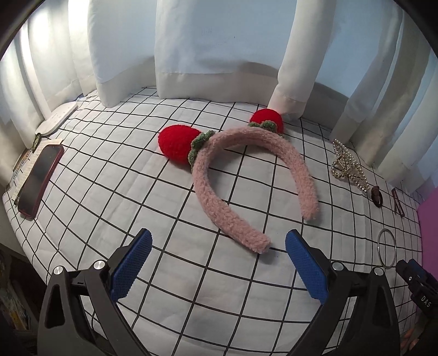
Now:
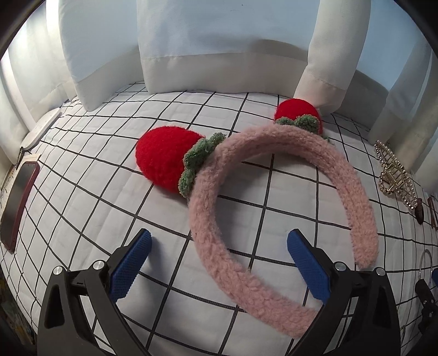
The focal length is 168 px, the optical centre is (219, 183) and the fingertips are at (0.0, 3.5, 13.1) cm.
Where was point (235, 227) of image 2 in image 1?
[219, 185]
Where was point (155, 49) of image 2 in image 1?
[169, 66]
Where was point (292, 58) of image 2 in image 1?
[269, 77]
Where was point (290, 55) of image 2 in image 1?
[268, 74]
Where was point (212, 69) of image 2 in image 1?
[209, 85]
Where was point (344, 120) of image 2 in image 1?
[310, 123]
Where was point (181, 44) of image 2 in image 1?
[188, 64]
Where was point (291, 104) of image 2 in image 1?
[262, 112]
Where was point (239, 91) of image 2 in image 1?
[229, 101]
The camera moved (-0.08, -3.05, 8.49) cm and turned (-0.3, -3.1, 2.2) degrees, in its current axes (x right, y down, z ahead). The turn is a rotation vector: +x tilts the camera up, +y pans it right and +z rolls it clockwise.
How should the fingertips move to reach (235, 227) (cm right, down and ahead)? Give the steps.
In image 1: (219, 185)
Lens distortion: small
With the camera's turn undone = (219, 185) rotated by (0.3, 3.1, -2.2) degrees = (228, 184)
Shift in y = 184 - 227 = -43 px
Pixels from centre = 184 - 183 = 1 px
Depth = (focal length * move down - pixels from centre * move ahead) / shift = (168 * (-3.05) - 1 * 8.49) / (-43) = (-512.4 - 8.49) / (-43) = -520.89 / (-43) = 12.1 cm
Right of the camera = (x - centre x) * depth / focal length = (235 - 219) * 12.1 / 168 = 1.2 cm
Down from the camera = (y - centre y) * depth / focal length = (227 - 183) * 12.1 / 168 = 3.2 cm
From the fingertips = (right, down, depth) - fingertips = (1.2, 3.2, 12.1) - (0.0, 3.5, 13.1) = (1.2, -0.3, -1.0) cm
Is that point where the fingertips would close? yes
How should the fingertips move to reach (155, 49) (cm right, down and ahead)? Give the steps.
In image 1: (169, 66)
Lens distortion: too large to triangulate
Depth by eye: about 15.9 cm
Right of the camera: about -8.4 cm
Down from the camera: about -17.9 cm
From the fingertips = (right, down, depth) - fingertips = (-8.4, -17.9, 15.9) - (0.0, 3.5, 13.1) = (-8.4, -21.4, 2.8) cm
Is that point where the fingertips would close? no
